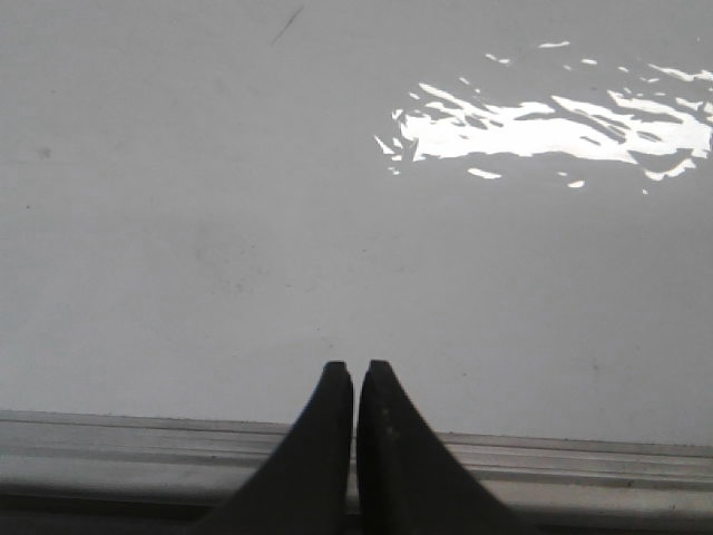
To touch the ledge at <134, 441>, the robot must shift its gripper 2.4 inches to the left, 1.2 inches down and 1.0 inches forward.
